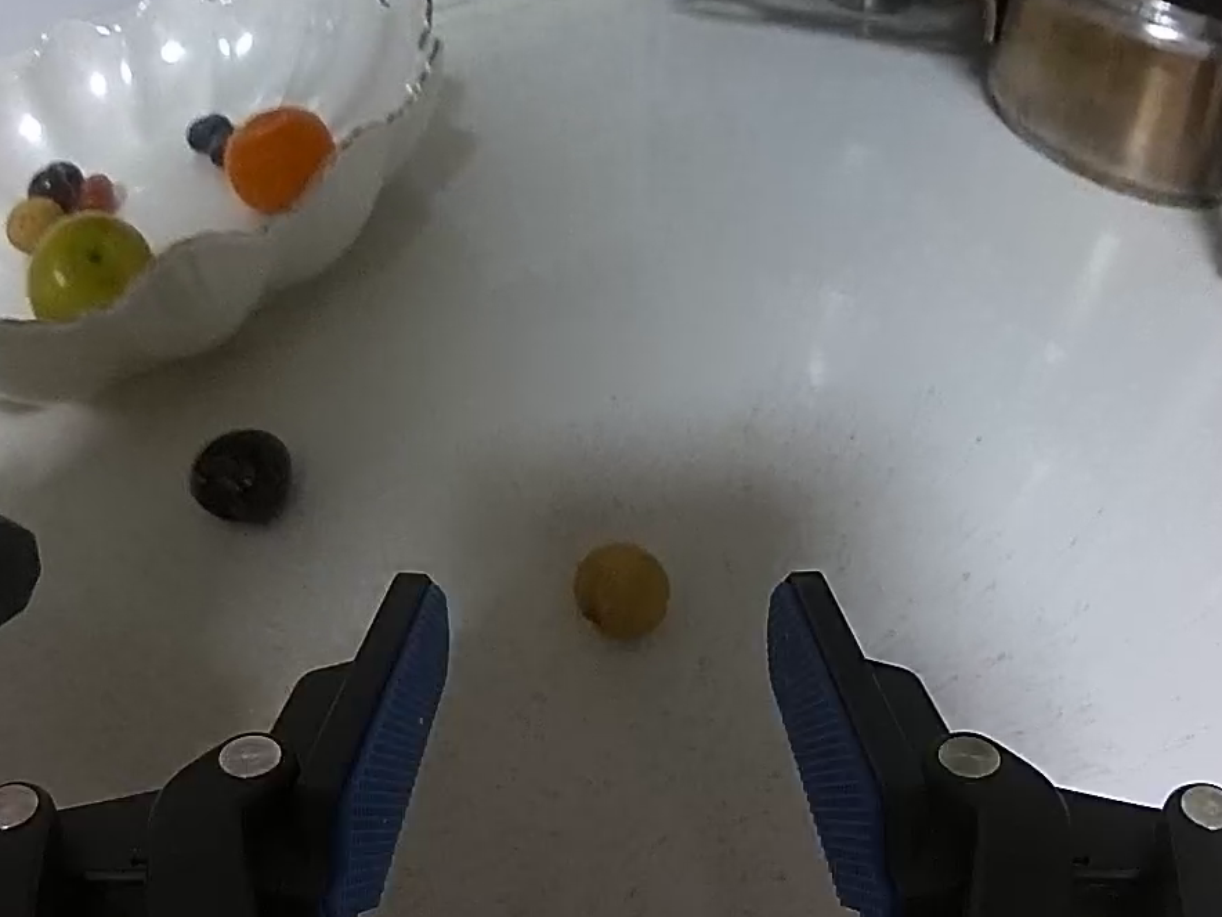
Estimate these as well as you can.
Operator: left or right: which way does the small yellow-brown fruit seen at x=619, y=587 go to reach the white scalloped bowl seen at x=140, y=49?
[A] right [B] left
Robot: [B]
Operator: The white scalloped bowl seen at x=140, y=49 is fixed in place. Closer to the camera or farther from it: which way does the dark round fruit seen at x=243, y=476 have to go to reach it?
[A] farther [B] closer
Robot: [A]
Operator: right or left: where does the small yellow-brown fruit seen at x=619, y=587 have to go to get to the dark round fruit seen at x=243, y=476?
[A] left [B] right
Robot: [A]
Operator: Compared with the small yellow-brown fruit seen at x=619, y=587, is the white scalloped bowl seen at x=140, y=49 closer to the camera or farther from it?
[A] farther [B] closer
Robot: [A]
